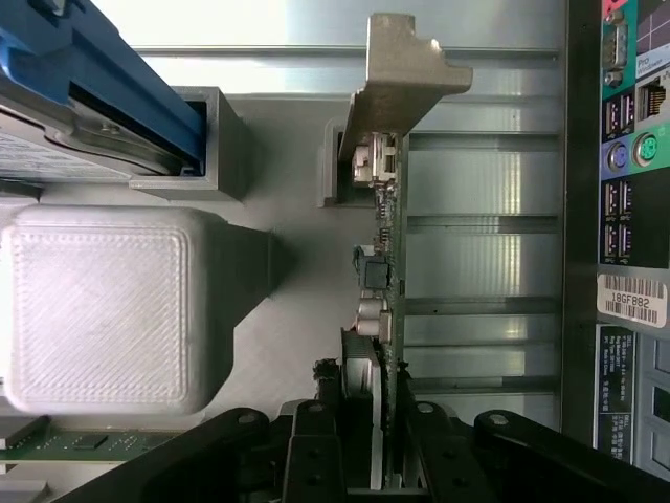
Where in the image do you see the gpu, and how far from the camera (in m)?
(392, 261), 0.123 m

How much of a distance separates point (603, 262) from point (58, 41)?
204mm

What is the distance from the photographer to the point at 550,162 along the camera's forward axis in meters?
0.196

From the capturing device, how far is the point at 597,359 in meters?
0.186

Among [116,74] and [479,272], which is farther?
[479,272]

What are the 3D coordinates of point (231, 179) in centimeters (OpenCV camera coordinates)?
(-4.2, -3.2, 16.9)

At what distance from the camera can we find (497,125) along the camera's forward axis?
0.196 m

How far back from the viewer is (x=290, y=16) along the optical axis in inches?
7.60

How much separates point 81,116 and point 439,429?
0.353 ft

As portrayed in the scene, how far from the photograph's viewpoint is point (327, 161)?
154 mm

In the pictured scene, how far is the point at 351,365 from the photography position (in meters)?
0.125

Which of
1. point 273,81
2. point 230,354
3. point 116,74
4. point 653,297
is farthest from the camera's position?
point 273,81

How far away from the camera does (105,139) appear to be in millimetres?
105

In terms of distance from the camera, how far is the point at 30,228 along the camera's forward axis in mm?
52

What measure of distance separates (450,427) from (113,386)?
7.6cm

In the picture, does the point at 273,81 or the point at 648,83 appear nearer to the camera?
the point at 648,83

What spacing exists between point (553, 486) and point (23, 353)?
9.9 cm

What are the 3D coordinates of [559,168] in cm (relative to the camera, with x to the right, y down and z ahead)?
(10.7, -4.2, 19.5)
